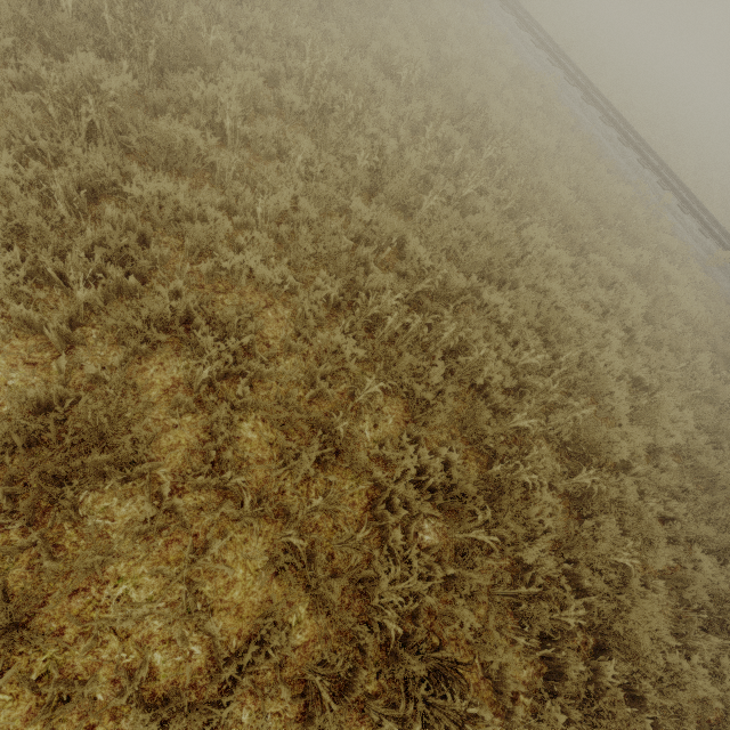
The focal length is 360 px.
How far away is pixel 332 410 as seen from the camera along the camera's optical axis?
4.09m

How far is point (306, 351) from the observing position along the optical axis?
428 cm

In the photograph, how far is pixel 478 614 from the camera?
148 inches

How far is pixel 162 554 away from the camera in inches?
113

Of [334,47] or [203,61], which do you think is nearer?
[203,61]

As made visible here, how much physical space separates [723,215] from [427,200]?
20005mm

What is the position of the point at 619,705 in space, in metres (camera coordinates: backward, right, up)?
(-3.41, 2.38, -3.18)

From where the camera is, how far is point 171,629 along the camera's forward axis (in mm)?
2672

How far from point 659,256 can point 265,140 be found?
37.1ft

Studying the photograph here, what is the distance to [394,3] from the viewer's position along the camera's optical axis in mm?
10305

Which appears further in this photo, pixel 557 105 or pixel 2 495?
pixel 557 105

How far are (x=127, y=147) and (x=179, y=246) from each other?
1.48m

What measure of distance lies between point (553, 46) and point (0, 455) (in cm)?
2198

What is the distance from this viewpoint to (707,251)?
12039 mm

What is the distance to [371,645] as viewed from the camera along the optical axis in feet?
9.72

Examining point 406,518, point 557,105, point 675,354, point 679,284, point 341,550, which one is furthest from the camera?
point 557,105

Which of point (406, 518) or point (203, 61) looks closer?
point (406, 518)

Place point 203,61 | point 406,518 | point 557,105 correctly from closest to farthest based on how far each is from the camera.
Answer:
point 406,518 → point 203,61 → point 557,105

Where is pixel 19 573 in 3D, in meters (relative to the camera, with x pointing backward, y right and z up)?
(-2.49, -2.35, -1.42)

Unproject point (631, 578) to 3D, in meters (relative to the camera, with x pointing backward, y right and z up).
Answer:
(-4.45, 3.24, -2.60)

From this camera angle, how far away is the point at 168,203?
152 inches

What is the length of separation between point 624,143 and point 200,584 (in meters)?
17.8
